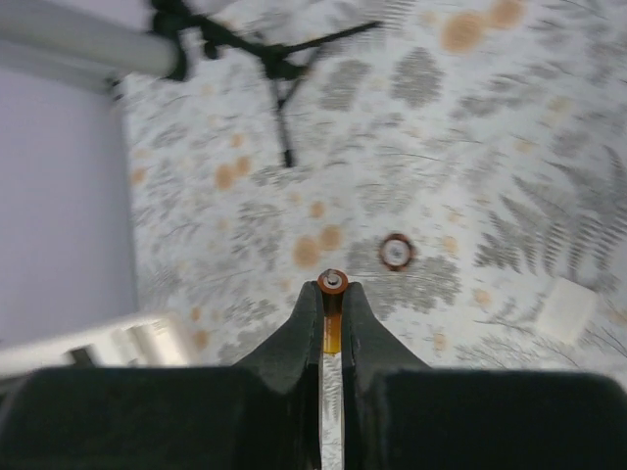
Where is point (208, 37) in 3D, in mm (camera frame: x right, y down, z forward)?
(-94, -178, 387)

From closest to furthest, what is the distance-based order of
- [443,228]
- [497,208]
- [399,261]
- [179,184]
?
[497,208] → [443,228] → [399,261] → [179,184]

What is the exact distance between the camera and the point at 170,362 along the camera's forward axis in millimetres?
242

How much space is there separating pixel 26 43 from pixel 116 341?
0.194 metres

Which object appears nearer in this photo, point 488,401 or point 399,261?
point 488,401

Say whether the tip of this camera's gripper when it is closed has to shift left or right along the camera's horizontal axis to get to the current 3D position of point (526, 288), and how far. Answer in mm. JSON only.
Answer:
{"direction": "right", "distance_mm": 180}

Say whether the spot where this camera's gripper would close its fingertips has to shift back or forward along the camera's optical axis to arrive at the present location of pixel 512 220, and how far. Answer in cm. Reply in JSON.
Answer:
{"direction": "forward", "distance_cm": 21.9}

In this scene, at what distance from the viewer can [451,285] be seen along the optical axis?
0.403 m

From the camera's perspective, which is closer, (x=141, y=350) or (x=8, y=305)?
(x=141, y=350)

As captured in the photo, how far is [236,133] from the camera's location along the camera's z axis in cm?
59.3

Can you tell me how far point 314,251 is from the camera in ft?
1.660

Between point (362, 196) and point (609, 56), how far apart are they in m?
0.251

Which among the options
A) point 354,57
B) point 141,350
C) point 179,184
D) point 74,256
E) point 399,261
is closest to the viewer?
point 141,350

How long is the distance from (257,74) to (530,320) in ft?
1.459

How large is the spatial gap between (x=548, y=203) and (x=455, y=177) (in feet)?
0.284

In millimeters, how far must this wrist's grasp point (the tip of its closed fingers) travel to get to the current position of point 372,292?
316

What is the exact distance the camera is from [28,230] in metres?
0.718

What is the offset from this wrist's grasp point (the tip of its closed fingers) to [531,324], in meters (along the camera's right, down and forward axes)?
(0.183, 0.058, 0.209)

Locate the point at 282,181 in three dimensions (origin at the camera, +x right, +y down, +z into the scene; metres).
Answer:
(-0.038, -0.067, 0.540)

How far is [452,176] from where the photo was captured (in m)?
0.404

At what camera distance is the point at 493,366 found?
37.7 cm

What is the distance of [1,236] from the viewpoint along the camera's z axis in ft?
2.258

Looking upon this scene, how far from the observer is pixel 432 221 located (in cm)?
41.6

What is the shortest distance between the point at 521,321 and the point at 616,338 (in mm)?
71

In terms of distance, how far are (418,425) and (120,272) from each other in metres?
0.885

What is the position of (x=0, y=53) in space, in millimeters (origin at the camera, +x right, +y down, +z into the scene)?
(-508, -296, 714)

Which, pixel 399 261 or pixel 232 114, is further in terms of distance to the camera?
pixel 232 114
